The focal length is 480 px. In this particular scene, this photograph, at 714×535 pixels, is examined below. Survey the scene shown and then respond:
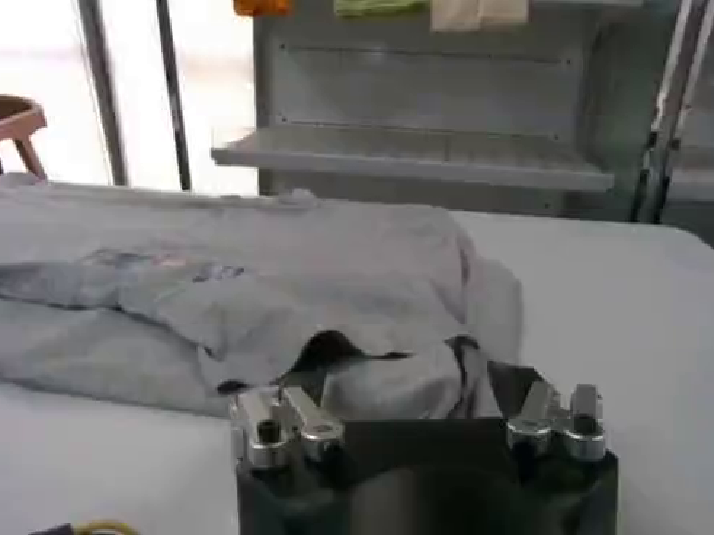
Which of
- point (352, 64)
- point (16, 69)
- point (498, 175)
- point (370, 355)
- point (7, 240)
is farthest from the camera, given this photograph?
point (16, 69)

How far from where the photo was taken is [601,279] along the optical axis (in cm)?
37.9

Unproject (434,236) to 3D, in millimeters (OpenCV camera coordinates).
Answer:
(75, -30, 459)

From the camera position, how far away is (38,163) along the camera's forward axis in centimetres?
162.0

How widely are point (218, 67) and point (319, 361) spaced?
5.283ft

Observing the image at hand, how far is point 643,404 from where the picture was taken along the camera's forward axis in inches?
9.44

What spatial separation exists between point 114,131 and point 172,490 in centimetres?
193.2

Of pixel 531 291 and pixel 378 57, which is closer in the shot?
pixel 531 291

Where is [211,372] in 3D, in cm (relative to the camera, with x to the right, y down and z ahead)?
(-7.6, 5.6, 26.2)

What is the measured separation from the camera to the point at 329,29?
1.323m

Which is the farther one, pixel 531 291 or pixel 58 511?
pixel 531 291

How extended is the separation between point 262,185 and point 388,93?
18.52 inches

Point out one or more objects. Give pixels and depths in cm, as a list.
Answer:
- shirt (293, 275): 36.9 cm

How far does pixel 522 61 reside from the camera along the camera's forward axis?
4.105 ft

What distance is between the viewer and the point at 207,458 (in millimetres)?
210

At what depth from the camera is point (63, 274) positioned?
34.9 centimetres

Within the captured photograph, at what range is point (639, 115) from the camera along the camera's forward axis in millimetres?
918

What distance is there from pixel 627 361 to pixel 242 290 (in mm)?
247
